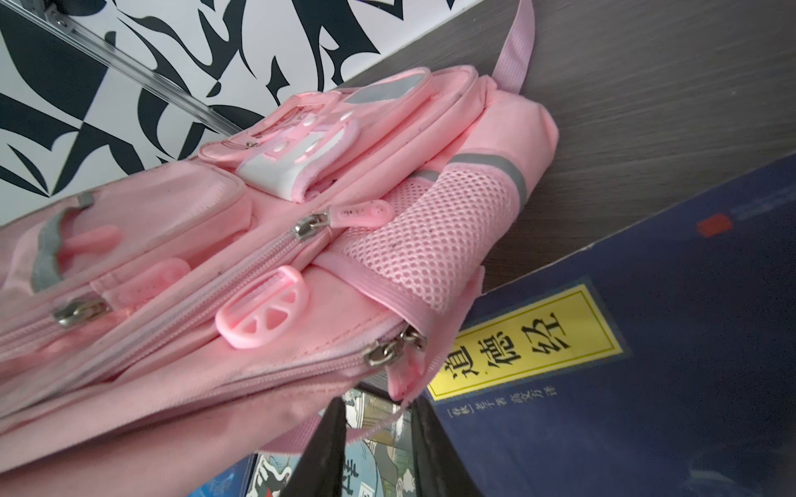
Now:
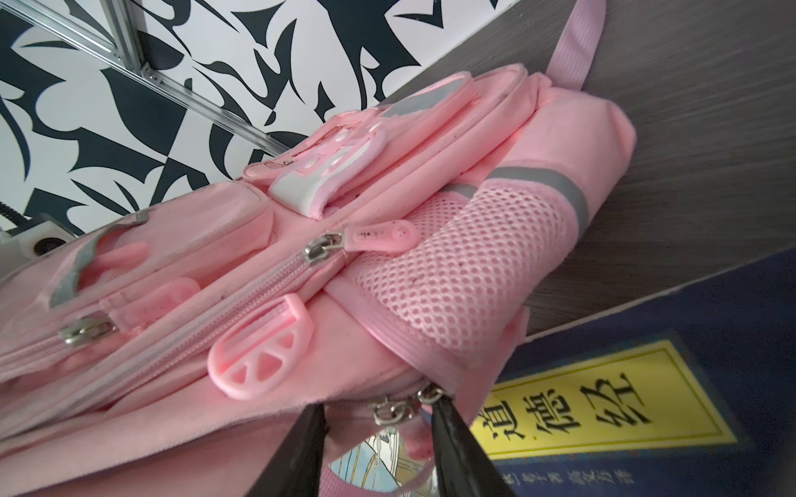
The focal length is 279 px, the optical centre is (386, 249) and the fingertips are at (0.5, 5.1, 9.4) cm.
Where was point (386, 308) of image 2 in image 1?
[371, 270]
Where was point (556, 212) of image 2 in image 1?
[503, 188]
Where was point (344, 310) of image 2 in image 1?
[334, 275]
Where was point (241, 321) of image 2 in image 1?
[240, 292]
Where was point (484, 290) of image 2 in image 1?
[449, 249]
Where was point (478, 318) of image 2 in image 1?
[446, 270]
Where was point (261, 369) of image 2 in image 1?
[269, 321]
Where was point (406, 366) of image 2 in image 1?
[390, 312]
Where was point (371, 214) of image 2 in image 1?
[351, 196]
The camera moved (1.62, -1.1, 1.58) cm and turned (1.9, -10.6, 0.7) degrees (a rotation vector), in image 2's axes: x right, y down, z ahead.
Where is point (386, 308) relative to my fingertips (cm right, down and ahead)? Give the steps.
Same point in image 1: (371, 270)
Lens distortion: small
Corrected for the turn = (371, 270) rotated by (-1.9, 10.6, -0.7) degrees = (423, 279)
Shift in x = 423 - 386 = 37 px
Pixels from centre = 423 - 386 = 37 px
Depth = (focal length × move right - pixels from centre × move ahead) / shift = (279 × 1.62 - 37 × 1.58) / 37 = (451.98 - 58.46) / 37 = 393.52 / 37 = 10.6 cm
Right of the camera = (x - centre x) × depth / focal length = (386 - 386) × 10.6 / 279 = 0.0 cm
Down from the camera = (y - centre y) × depth / focal length = (308 - 249) × 10.6 / 279 = 2.2 cm
Offset = (right, down, depth) - fingertips = (0.0, 2.2, 10.6) - (0.5, 5.1, 9.4) = (-0.5, -2.9, 1.2) cm
Would closing now pinch that exact spot? no
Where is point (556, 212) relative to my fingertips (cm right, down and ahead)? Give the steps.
Same point in image 1: (503, 188)
Lens distortion: small, but non-square pixels can throw off triangulation
Depth ≈ 10.8 cm
Right of the camera = (x - centre x) × depth / focal length = (556 - 386) × 10.8 / 279 = 6.6 cm
Down from the camera = (y - centre y) × depth / focal length = (212 - 249) × 10.8 / 279 = -1.4 cm
Offset = (right, down, depth) - fingertips = (6.6, -1.4, 10.8) - (0.5, 5.1, 9.4) = (6.1, -6.5, 1.4) cm
Would closing now pinch that exact spot? no
